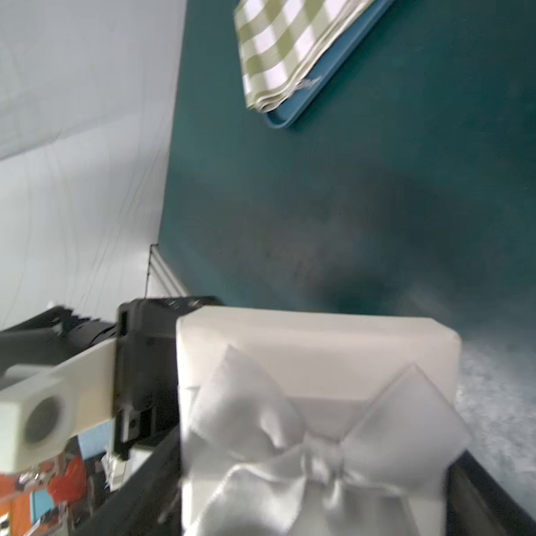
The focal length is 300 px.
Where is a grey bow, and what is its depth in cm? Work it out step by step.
Pixel: (389, 460)
Endpoints: (205, 442), (466, 445)
Apparent size = sqrt((466 - 205)^2 + (445 - 442)^2) = 261 px
True size: about 6.0 cm
Distance from the camera = focal length * true size / apparent size = 300 * 6.0 / 261 = 6.9 cm
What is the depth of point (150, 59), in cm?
57.3
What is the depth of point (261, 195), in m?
0.397
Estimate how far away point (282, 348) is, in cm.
7.1
